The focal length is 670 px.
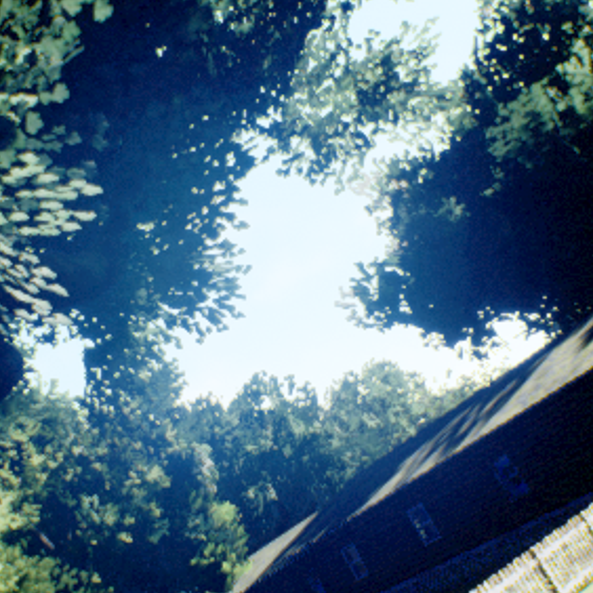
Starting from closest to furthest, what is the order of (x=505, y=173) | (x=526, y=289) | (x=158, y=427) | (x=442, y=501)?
(x=442, y=501) → (x=526, y=289) → (x=505, y=173) → (x=158, y=427)

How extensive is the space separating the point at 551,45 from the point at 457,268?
17813 mm

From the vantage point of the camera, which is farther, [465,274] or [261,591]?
[261,591]

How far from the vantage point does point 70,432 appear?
166 ft

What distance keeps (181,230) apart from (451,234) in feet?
49.1

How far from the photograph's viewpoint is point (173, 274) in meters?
30.0

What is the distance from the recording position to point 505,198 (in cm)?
3687

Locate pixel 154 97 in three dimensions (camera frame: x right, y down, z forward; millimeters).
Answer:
(-4449, -6159, 20750)

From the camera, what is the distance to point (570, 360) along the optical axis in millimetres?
24473

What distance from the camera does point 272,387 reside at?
212ft

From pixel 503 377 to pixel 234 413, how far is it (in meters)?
31.5

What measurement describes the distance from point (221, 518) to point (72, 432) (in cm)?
1314

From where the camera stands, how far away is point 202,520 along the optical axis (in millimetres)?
48129

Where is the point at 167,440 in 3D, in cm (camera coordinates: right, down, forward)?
(-1008, 1114, 5142)

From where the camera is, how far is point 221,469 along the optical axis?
5673 centimetres

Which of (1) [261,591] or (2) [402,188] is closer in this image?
(1) [261,591]

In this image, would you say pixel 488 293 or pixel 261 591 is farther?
pixel 261 591

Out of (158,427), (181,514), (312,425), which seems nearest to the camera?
(181,514)

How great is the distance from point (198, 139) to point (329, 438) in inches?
1580

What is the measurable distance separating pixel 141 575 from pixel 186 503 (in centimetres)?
656

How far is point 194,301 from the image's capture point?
28685mm

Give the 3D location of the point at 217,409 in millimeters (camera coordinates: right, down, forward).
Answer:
(-6997, 9840, 58363)

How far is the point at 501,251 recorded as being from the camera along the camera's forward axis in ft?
123
